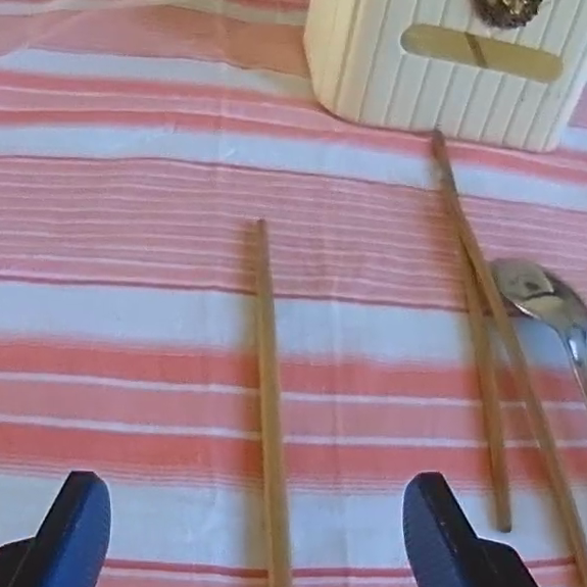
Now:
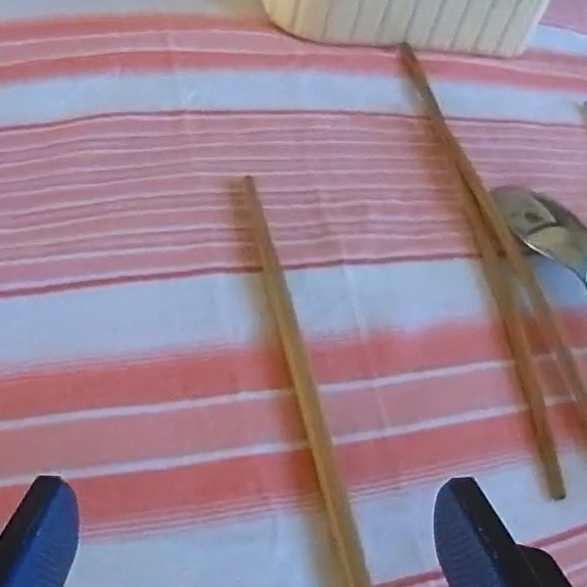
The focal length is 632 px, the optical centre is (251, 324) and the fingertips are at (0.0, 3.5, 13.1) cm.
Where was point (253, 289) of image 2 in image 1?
[243, 308]
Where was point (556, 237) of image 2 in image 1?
[549, 304]
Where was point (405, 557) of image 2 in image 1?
[330, 550]
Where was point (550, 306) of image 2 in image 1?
[528, 362]
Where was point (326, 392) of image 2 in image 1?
[288, 398]
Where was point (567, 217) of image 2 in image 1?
[564, 289]
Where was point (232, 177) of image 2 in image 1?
[248, 219]
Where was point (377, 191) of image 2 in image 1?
[379, 246]
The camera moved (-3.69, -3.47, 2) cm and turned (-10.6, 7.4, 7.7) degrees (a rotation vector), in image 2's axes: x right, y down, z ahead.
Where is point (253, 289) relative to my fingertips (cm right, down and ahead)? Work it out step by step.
In image 1: (243, 308)
Lens distortion: small
Corrected for the turn = (243, 308) rotated by (10.6, -7.4, -7.7) degrees = (149, 195)
Disparity in x = 149 - 253 = -104 px
Pixels from centre = 149 - 251 = -102 px
Depth = (focal length · move right - pixels from centre · move ahead) / disparity = (632 · (-3.69) - (-102) · 2) / (-104) = (-2332.08 - (-204)) / (-104) = -2128.08 / (-104) = 20.5 cm
Right of the camera = (x - centre x) · depth / focal length = (253 - 251) · 20.5 / 632 = 0.1 cm
Down from the camera = (y - centre y) · depth / focal length = (289 - 324) · 20.5 / 632 = -1.1 cm
From the fingertips = (right, down, depth) - fingertips = (0.1, -1.1, 20.5) - (0.0, 3.5, 13.1) = (0.1, -4.6, 7.4) cm
Would the fingertips close on that exact spot? no
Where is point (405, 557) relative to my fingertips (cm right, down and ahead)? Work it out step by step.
In image 1: (330, 550)
Lens distortion: large, but it has little effect on this depth
Corrected for the turn = (330, 550) rotated by (10.6, -7.4, -7.7) degrees = (267, 417)
Disparity in y = 417 - 557 = -140 px
Pixels from centre = 417 - 324 = 93 px
Depth = (focal length · move down - pixels from centre · move ahead) / disparity = (632 · (-3.47) - 93 · 2) / (-140) = (-2193.04 - 186) / (-140) = -2379.04 / (-140) = 17.0 cm
Right of the camera ≈ 4.5 cm
Down from the camera ≈ 6.7 cm
From the fingertips = (right, down, depth) - fingertips = (4.5, 6.7, 17.0) - (0.0, 3.5, 13.1) = (4.5, 3.2, 3.9) cm
Would the fingertips close on that exact spot? no
